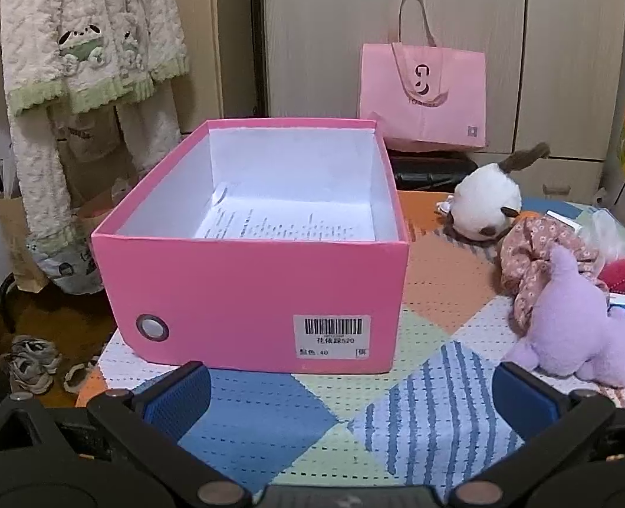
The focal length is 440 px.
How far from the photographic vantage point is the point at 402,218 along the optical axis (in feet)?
0.923

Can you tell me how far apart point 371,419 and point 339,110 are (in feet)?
3.289

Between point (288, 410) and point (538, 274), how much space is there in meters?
0.227

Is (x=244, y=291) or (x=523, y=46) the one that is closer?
(x=244, y=291)

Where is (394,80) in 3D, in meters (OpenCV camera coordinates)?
(0.193, -0.424, 1.003)

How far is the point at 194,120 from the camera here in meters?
1.290

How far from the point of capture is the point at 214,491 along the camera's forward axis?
61 mm

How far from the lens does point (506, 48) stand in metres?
1.018

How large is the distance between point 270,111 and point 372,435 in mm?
1038

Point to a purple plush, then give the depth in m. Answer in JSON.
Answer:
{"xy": [578, 330], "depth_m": 0.269}

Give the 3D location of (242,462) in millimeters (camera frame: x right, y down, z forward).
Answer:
(-46, 131, 253)

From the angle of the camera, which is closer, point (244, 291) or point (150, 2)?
point (244, 291)

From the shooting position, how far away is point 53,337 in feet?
4.183

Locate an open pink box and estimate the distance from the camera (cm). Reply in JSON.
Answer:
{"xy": [260, 288], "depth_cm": 26.7}

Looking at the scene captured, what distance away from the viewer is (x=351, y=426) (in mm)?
265

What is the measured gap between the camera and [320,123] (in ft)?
1.609

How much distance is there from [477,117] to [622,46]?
1.937ft

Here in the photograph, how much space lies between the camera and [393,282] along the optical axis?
26.0cm

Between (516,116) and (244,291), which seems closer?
(244,291)

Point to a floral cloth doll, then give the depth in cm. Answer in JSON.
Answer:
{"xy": [537, 253], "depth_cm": 34.5}

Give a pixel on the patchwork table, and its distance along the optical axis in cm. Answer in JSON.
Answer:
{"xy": [319, 418], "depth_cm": 27.1}
